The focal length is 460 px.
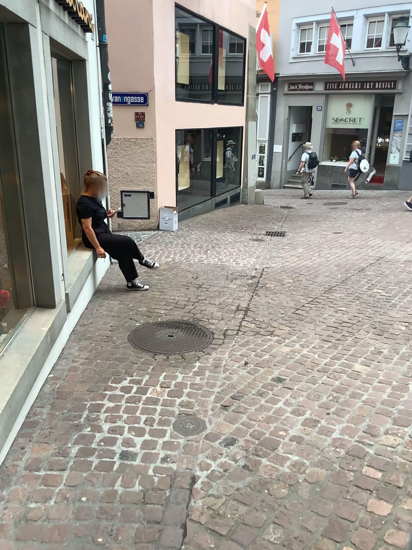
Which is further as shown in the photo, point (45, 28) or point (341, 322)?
point (341, 322)

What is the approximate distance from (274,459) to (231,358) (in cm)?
123

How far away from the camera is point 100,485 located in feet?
7.07

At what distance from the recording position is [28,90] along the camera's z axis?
2973 mm

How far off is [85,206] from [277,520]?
3.73 m

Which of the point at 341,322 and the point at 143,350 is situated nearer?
the point at 143,350

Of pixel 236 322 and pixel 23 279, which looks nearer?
pixel 23 279

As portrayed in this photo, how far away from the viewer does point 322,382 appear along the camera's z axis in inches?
120

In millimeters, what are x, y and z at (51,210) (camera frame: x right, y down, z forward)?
(-1100, -418, 3264)

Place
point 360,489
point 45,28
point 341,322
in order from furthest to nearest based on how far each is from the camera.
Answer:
point 341,322
point 45,28
point 360,489

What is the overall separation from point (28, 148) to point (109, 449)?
202 cm

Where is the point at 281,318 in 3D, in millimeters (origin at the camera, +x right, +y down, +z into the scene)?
(716, 462, 4301)

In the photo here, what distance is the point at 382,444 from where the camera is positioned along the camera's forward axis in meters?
2.35

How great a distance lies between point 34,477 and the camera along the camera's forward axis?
2.19 m

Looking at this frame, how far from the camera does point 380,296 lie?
4.74m

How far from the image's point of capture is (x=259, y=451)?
2.40 meters

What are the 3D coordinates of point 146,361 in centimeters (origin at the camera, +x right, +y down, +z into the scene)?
(-45, 70, 347)

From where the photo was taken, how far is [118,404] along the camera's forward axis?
112 inches

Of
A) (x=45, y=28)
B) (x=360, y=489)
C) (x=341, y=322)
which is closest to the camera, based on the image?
(x=360, y=489)

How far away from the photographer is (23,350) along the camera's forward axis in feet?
9.22

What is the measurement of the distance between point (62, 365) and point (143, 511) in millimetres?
1581

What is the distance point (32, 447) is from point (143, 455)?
595 mm

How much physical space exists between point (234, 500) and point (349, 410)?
3.21 feet
